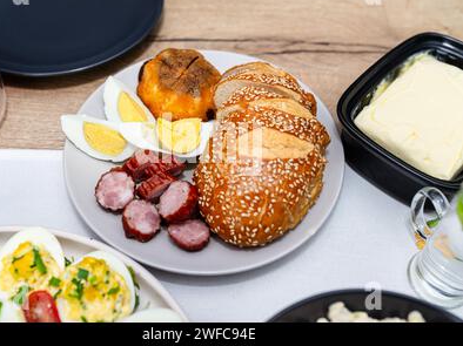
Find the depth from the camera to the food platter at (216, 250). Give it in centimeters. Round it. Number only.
75

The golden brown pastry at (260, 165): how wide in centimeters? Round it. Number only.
10

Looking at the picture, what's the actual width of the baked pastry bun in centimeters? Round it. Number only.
7

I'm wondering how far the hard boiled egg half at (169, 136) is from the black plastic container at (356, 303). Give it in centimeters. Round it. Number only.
23

